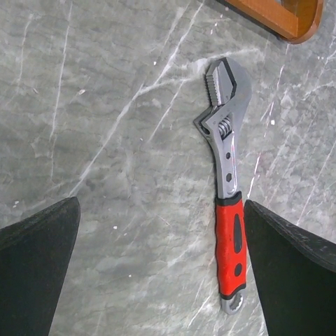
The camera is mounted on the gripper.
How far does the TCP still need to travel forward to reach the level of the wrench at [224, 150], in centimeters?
Around 10.6cm

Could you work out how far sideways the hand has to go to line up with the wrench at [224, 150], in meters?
Right by 0.052m

